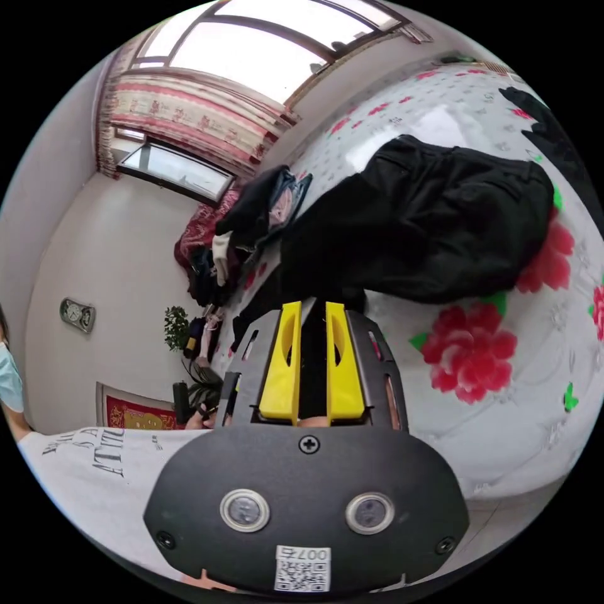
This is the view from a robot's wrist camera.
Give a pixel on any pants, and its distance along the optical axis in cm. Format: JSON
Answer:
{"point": [428, 220], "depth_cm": 23.2}
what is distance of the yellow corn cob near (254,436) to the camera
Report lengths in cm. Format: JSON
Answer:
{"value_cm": null}
